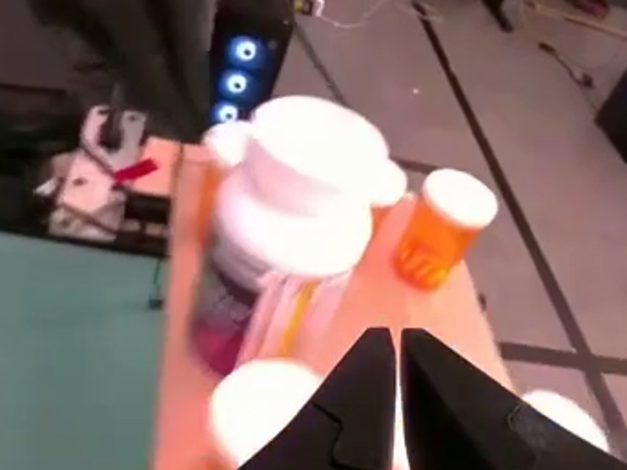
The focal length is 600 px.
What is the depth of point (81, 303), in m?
0.468
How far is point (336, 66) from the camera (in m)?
3.177
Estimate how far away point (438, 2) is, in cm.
460.2
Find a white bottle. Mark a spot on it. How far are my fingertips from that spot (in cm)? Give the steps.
Where the fingertips would meet: at (409, 363), depth ≈ 10.9 cm
White bottle: at (292, 210), depth ≈ 22.2 cm
Forward = object depth - fingertip depth = 22.2 - 10.9 = 11.3 cm
Right of the fingertips ≈ -3.3 cm
Down from the fingertips ≈ -3.8 cm
Straight-line distance = √(forward² + right² + down²) = √(11.3² + (-3.3)² + (-3.8)²) = 12.4 cm
